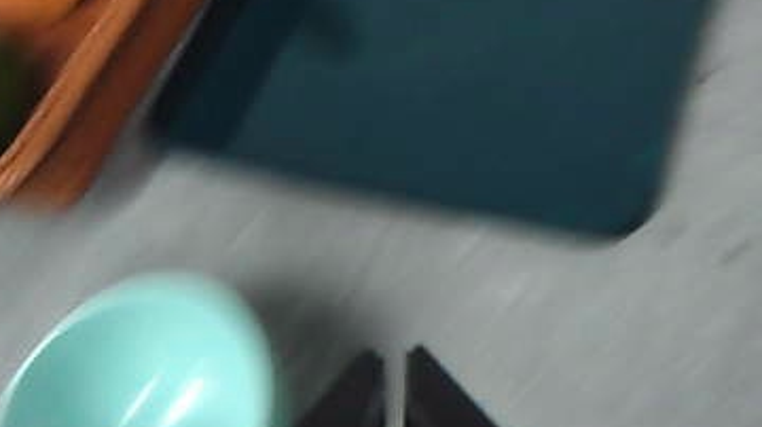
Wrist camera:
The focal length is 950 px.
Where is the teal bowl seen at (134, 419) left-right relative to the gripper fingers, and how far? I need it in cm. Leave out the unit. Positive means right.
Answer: -10.7
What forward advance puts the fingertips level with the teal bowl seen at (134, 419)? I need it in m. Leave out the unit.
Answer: 0.229
